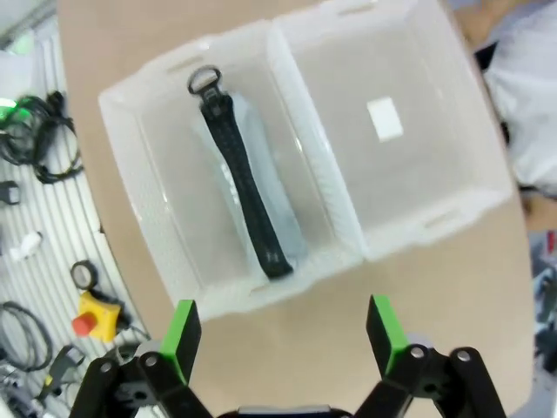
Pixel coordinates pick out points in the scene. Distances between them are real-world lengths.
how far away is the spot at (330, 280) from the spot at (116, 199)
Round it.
0.31 metres
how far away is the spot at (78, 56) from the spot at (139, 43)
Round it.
0.11 metres
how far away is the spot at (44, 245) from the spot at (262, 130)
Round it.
0.53 metres
